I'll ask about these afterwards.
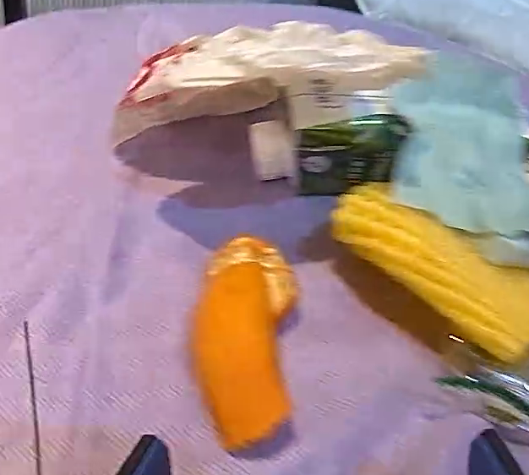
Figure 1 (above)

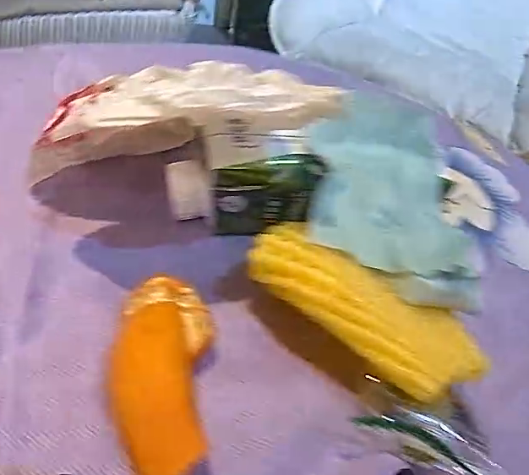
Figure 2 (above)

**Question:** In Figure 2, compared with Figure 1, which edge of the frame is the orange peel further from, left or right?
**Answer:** Right.

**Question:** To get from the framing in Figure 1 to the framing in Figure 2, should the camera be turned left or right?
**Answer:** Right.

